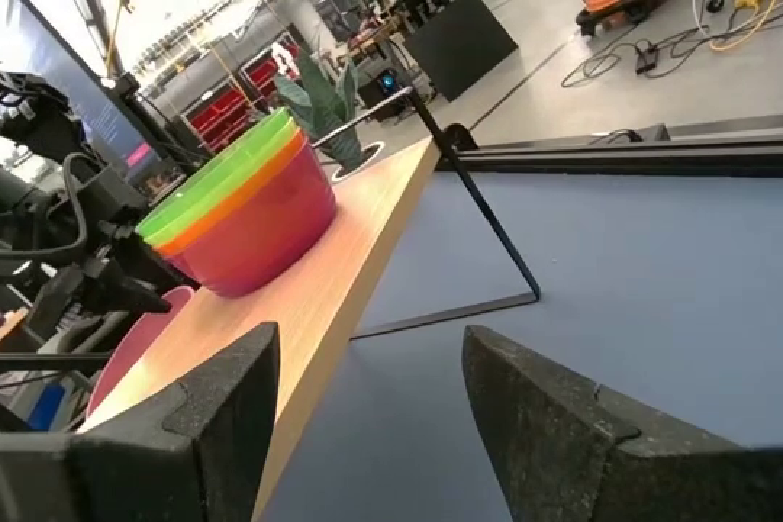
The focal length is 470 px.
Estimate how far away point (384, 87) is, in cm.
488.6
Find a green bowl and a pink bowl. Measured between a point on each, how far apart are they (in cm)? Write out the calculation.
Green bowl: at (224, 174), depth ≈ 24.6 cm
Pink bowl: at (261, 238), depth ≈ 25.4 cm
Difference across the image ≈ 3.8 cm
Depth difference = 25.4 - 24.6 = 0.8 cm
Straight-line distance = sqrt(difference across the image^2 + depth difference^2) = sqrt(3.8^2 + 0.8^2) = 3.9 cm
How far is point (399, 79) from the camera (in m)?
4.73
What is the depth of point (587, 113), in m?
2.41
